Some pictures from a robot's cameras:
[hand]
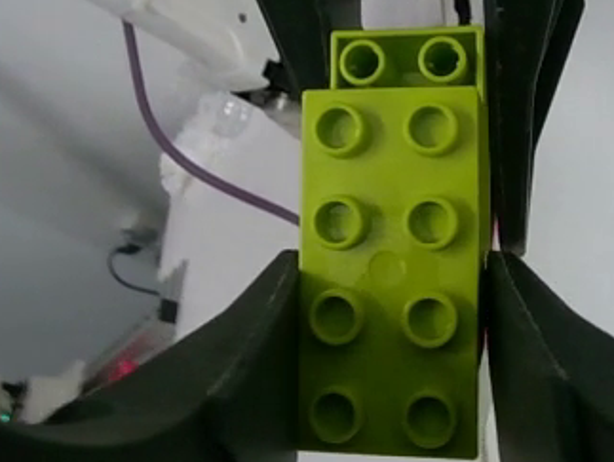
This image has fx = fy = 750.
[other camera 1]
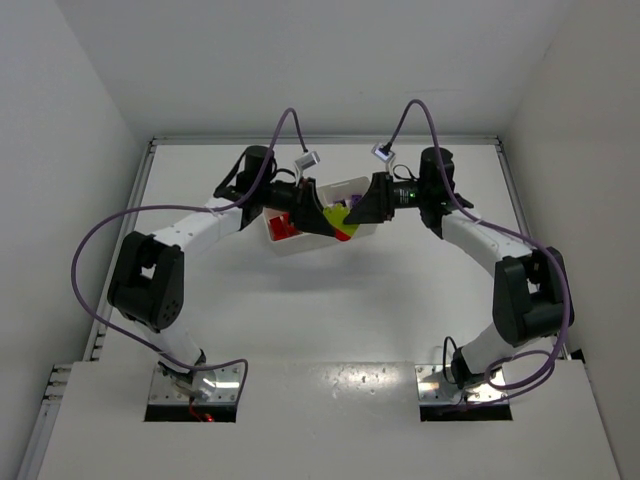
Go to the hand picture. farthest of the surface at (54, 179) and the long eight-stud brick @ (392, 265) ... the surface at (54, 179)
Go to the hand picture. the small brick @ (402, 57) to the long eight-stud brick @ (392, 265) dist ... 4 centimeters
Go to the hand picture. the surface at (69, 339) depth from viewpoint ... 193 centimeters
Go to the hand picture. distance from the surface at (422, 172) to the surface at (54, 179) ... 136 centimeters
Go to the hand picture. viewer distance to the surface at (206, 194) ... 105 centimeters
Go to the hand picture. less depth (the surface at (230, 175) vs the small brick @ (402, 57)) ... the small brick @ (402, 57)
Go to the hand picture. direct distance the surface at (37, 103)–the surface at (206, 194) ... 37 centimeters
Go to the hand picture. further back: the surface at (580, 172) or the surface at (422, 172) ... the surface at (580, 172)
